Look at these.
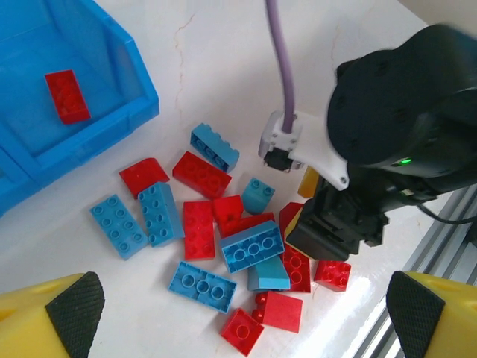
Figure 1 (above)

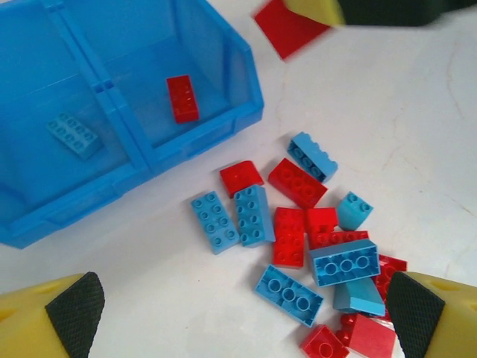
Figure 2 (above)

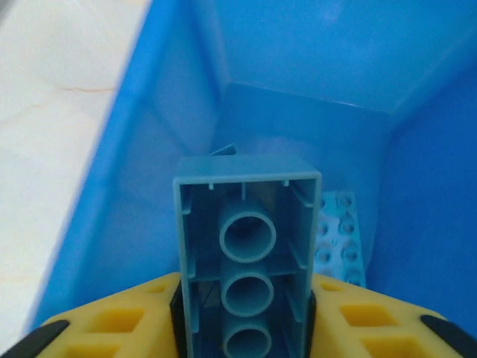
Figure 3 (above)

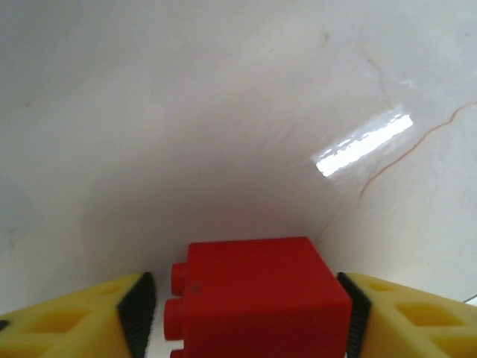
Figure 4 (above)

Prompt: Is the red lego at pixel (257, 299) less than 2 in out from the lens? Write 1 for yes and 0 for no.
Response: 0

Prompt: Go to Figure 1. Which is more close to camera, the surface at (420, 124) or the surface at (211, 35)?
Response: The surface at (420, 124).

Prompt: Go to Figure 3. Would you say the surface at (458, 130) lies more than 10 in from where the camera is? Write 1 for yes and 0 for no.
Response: 0

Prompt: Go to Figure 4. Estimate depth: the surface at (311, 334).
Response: 2.6 in.

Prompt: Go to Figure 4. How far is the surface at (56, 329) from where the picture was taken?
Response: 2.7 in.

